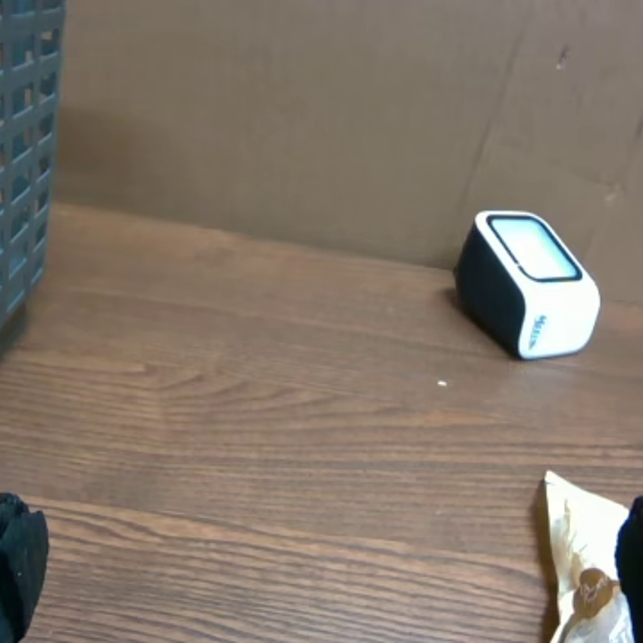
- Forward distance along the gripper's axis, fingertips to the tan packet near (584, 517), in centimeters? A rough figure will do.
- 16 centimeters
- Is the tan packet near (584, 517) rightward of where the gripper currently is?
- Yes
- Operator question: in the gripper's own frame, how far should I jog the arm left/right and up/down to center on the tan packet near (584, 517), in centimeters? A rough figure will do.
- Right 14 centimeters, down 15 centimeters
